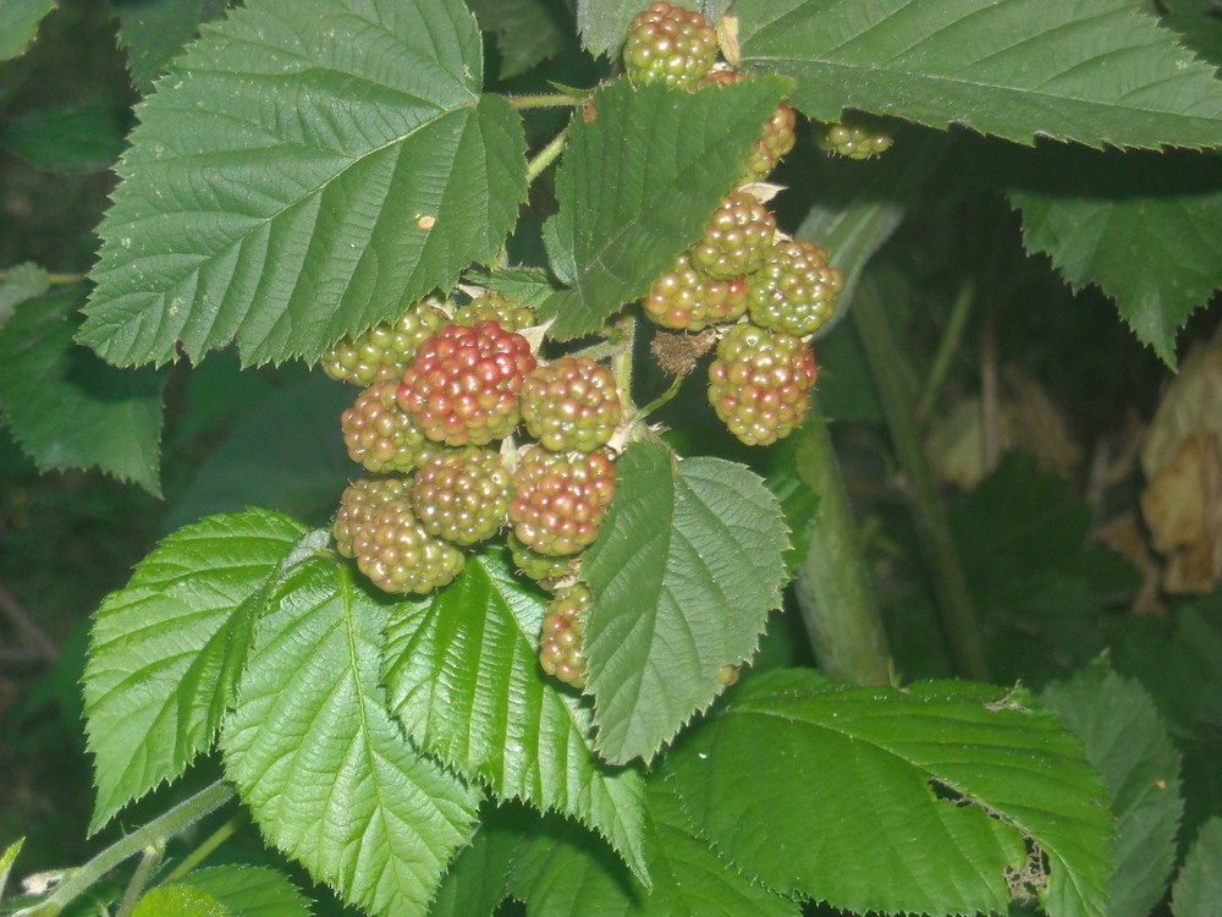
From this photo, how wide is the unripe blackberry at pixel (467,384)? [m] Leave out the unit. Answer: 0.019
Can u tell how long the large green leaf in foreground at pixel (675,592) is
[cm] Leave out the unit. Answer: 4.8
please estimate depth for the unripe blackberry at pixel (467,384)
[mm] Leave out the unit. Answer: 252
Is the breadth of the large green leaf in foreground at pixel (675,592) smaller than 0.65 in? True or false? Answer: False
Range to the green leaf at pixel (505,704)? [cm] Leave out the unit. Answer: 28.8
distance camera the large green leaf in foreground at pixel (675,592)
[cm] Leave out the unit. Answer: 26.0
